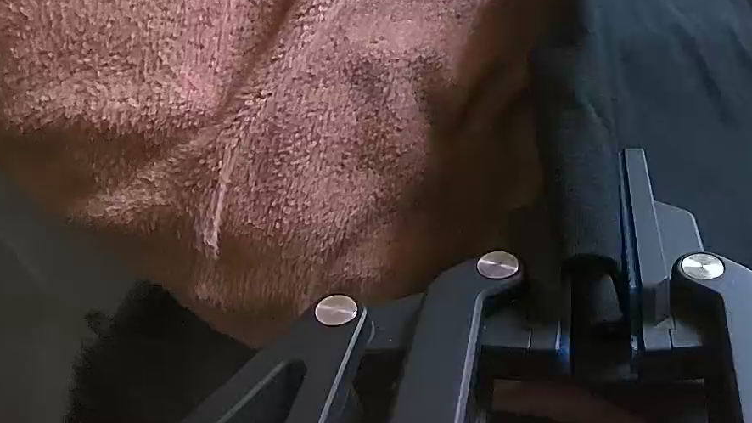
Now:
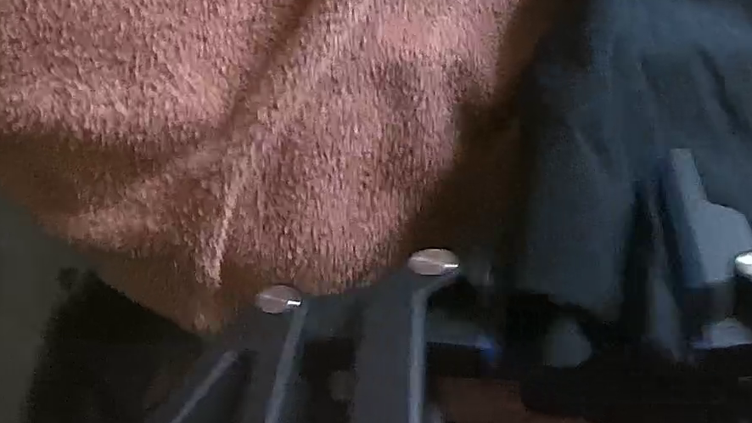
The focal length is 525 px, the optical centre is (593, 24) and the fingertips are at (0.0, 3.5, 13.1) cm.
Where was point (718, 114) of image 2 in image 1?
[704, 103]
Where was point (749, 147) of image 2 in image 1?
[741, 131]
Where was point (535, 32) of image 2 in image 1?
[497, 31]
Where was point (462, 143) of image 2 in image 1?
[431, 129]
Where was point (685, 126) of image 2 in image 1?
[669, 114]
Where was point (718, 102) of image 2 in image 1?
[703, 92]
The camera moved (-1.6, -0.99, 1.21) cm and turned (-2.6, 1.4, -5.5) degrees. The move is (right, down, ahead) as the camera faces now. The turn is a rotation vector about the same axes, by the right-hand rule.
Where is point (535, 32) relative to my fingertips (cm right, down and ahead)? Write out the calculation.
Match in image 1: (497, 31)
Lens distortion: small
With the camera's turn undone = (497, 31) rotated by (2.6, -1.4, 5.5) degrees = (485, -3)
Shift in x = 485 - 535 = -50 px
Pixels from centre = 485 - 593 = -108 px
Depth = (focal length · move right - pixels from centre · move ahead) / shift = (525 · (-1.6) - (-108) · 1.21) / (-50) = (-840 - (-130.68)) / (-50) = -709.32 / (-50) = 14.2 cm
Right of the camera = (x - centre x) · depth / focal length = (535 - 593) · 14.2 / 525 = -1.6 cm
Down from the camera = (y - centre y) · depth / focal length = (32 - 24) · 14.2 / 525 = 0.2 cm
Offset = (right, down, depth) - fingertips = (-1.6, 0.2, 14.2) - (0.0, 3.5, 13.1) = (-1.6, -3.3, 1.1) cm
Would closing now pinch that exact spot? no
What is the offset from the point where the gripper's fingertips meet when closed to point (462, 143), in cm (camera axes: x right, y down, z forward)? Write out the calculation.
Match in image 1: (431, 129)
Lens distortion: small
With the camera's turn undone = (431, 129) rotated by (2.6, -1.4, 5.5) degrees = (410, 89)
Shift in y = 89 - 143 = -54 px
Pixels from centre = 89 - 24 = 65 px
Depth = (focal length · move down - pixels from centre · move ahead) / shift = (525 · (-0.99) - 65 · 1.21) / (-54) = (-519.75 - 78.65) / (-54) = -598.4 / (-54) = 11.1 cm
Right of the camera ≈ -2.9 cm
Down from the camera ≈ 2.6 cm
Offset = (right, down, depth) - fingertips = (-2.9, 2.6, 11.1) - (0.0, 3.5, 13.1) = (-2.9, -0.9, -2.0) cm
Would closing now pinch that exact spot? maybe
